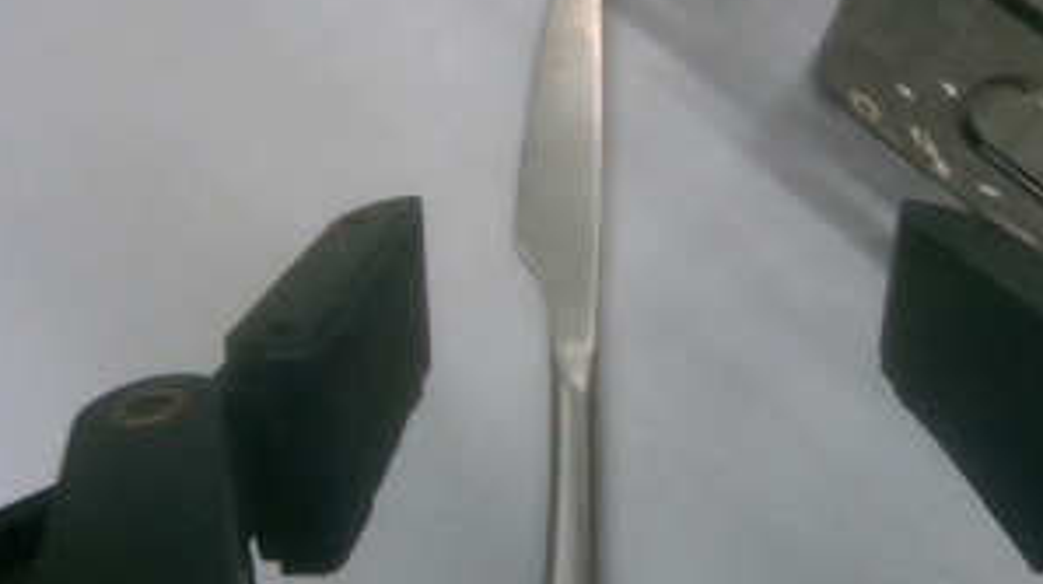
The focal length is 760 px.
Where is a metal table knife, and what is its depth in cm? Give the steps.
Pixel: (558, 208)
Edges: (523, 257), (596, 257)
Size in pixels = 596 - 523 = 73 px
Physical size ≈ 1.8 cm
Depth = focal length · physical size / size in pixels = 760 · 1.8 / 73 = 18.7 cm
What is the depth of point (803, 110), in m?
0.19
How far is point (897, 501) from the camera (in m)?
0.17
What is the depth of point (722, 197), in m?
0.19
